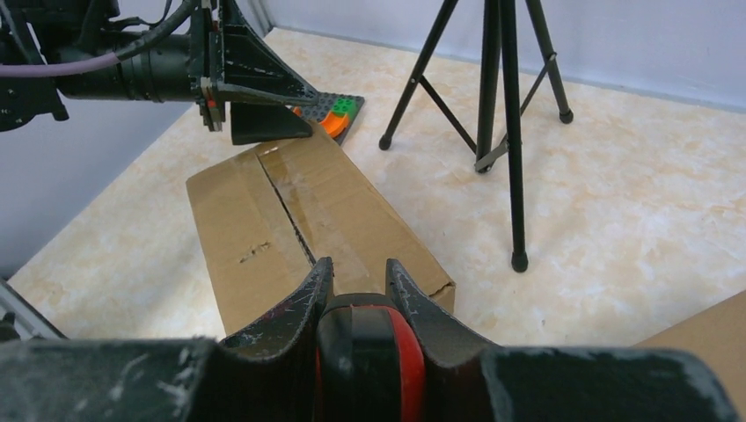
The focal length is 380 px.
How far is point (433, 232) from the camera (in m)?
0.51
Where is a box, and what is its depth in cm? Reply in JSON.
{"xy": [288, 206], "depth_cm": 33.7}
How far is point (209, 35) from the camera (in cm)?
30.1
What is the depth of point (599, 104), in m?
0.58
